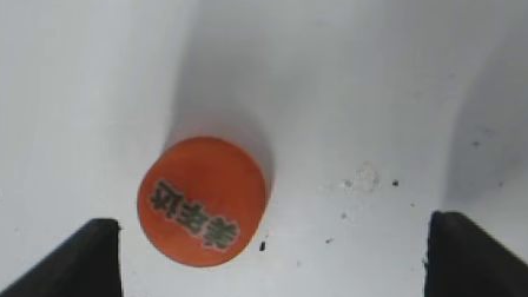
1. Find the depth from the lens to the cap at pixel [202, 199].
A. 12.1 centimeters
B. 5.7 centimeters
A.
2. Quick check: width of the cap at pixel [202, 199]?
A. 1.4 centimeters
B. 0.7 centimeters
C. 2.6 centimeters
C.
